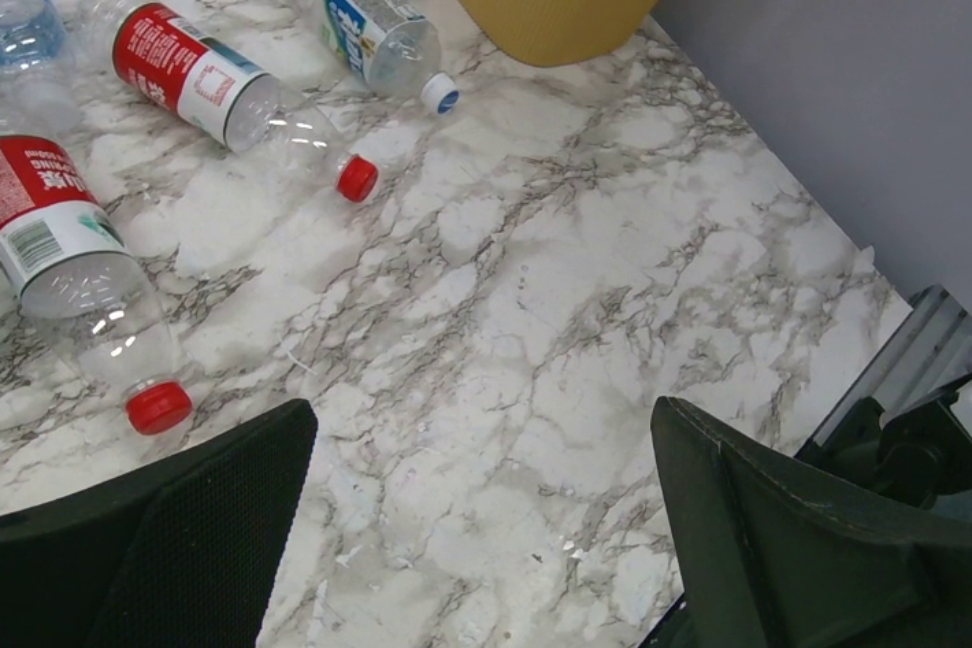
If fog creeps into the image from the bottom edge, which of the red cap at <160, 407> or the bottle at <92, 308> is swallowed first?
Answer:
the red cap
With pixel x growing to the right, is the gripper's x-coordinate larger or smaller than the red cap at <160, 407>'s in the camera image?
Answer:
larger
